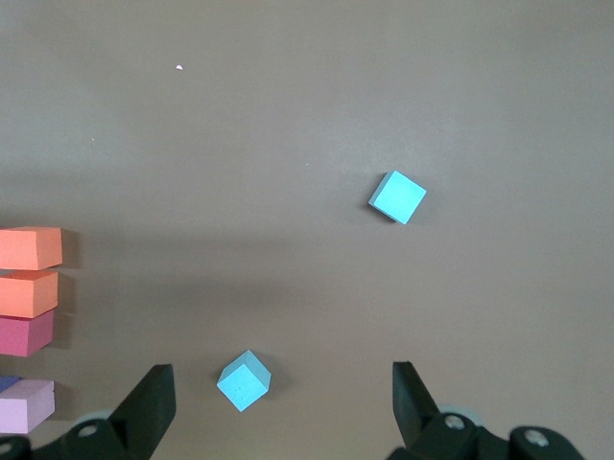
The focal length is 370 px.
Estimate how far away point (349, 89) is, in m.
0.598
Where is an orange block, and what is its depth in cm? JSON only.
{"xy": [29, 248], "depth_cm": 56.6}
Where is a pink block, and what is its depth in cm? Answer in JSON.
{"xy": [24, 335], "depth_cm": 58.6}
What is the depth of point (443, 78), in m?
0.594
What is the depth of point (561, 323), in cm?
63.7
